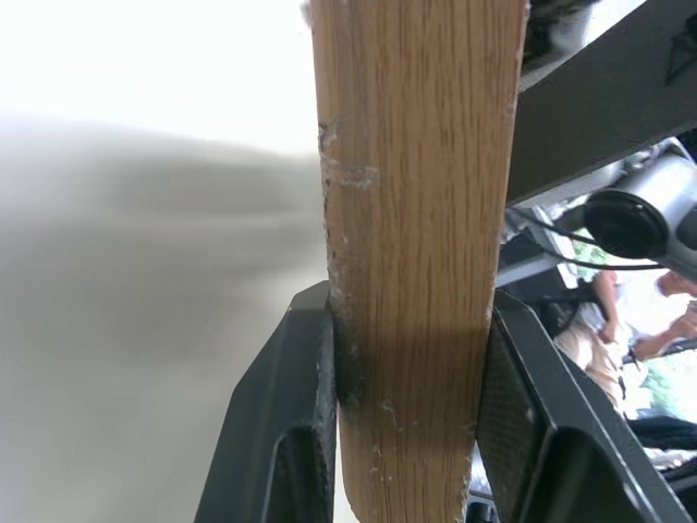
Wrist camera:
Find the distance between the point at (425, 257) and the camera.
6.4 centimetres.

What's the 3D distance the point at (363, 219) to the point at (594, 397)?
4.1 centimetres.

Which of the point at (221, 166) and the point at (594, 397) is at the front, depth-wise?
The point at (594, 397).

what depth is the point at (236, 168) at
20.9 centimetres.

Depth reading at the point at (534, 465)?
5.8 centimetres.

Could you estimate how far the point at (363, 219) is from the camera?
6.3 centimetres.

